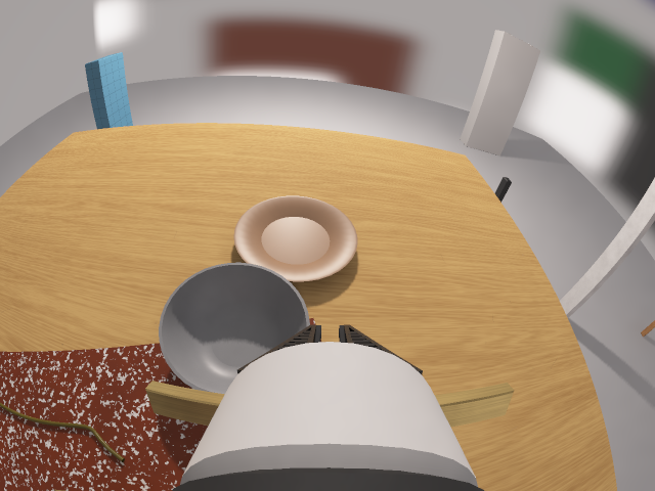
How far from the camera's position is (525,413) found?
0.224m

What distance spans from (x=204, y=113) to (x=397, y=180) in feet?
8.251

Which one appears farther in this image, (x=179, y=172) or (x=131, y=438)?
(x=179, y=172)

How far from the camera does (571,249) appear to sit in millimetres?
1574

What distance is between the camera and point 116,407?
183 mm

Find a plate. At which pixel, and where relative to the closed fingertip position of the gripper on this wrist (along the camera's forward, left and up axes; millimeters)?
[296,237], offset (236, 43, 53)

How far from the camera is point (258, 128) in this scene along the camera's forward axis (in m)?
0.631

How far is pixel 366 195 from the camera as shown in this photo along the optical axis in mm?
473

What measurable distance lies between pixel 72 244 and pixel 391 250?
0.485m

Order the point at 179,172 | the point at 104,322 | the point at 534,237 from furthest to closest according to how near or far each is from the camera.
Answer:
the point at 534,237
the point at 179,172
the point at 104,322

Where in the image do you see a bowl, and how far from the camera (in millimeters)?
[227, 322], 271 millimeters

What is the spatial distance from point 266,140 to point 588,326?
1835mm

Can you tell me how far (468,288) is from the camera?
0.351 metres

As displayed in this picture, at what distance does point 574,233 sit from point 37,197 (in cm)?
304.6

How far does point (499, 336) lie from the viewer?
30.0 centimetres

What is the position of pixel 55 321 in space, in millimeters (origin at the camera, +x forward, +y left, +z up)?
(221, 332, -93)

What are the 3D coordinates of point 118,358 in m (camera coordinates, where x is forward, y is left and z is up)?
(0.219, 0.216, -0.117)

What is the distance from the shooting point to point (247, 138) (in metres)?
0.584
